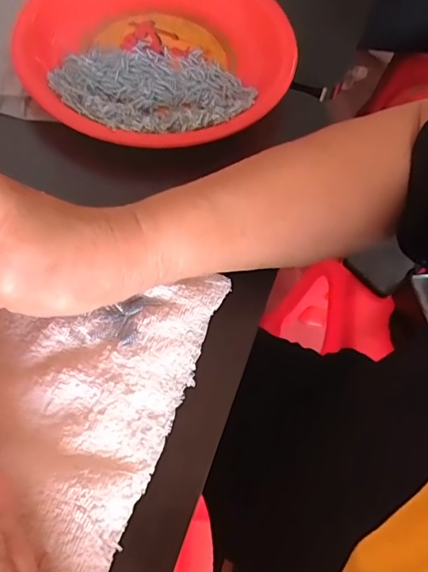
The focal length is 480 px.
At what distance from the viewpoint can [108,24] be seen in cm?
42.9

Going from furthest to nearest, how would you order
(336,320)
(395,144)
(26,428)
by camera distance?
1. (336,320)
2. (395,144)
3. (26,428)

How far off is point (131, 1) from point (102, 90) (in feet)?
0.377

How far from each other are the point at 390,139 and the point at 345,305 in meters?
0.395

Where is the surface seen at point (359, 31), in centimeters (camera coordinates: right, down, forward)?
(29.5, -51.9, 101.1)

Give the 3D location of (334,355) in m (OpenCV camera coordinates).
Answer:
(0.128, 0.075, 0.519)

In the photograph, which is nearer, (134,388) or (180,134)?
(134,388)

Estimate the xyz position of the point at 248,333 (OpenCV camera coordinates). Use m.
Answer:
(0.033, 0.046, 0.464)

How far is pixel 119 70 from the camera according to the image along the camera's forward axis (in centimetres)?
39.8

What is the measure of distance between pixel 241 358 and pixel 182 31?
30.7 cm

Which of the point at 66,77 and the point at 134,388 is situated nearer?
the point at 134,388

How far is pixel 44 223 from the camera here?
7.74 inches

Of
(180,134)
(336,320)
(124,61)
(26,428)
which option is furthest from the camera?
(336,320)

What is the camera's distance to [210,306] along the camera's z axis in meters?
0.287

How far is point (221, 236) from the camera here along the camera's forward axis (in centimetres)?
25.6

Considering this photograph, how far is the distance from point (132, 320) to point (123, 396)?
46 millimetres

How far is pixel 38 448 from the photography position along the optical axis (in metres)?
0.231

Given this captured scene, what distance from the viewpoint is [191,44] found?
430mm

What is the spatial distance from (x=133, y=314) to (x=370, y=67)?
1.657 m

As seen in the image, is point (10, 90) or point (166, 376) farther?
point (10, 90)

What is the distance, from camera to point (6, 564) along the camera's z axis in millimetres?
167

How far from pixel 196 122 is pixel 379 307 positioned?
1.356 ft

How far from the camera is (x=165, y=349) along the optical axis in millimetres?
266
